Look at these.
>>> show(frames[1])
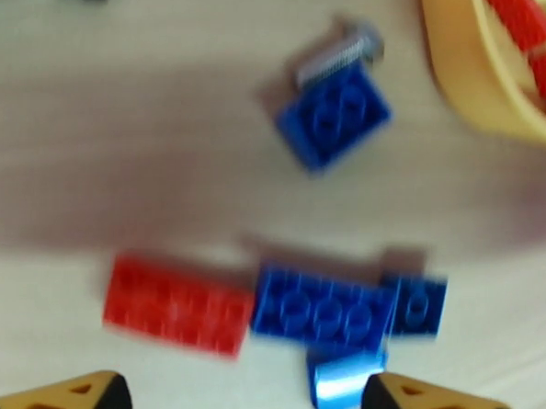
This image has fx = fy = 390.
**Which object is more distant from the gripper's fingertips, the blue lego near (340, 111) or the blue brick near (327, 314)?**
the blue lego

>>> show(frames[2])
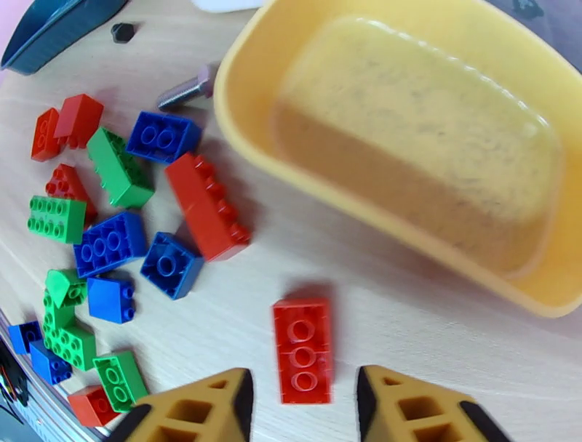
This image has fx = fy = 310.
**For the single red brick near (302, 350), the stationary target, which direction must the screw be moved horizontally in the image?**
right

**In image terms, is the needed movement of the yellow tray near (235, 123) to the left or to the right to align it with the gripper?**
right

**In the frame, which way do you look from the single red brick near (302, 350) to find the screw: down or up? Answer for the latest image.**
up

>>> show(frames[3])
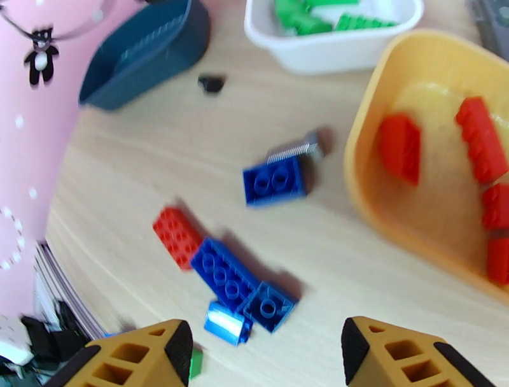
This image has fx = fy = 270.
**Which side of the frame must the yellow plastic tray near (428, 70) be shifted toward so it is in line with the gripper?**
left

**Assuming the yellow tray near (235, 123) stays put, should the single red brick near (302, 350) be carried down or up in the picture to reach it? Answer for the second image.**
up

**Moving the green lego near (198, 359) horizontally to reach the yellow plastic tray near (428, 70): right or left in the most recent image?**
right

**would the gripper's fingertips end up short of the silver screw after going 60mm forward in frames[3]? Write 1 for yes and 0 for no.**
1

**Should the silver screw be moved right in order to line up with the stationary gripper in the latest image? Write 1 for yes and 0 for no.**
0

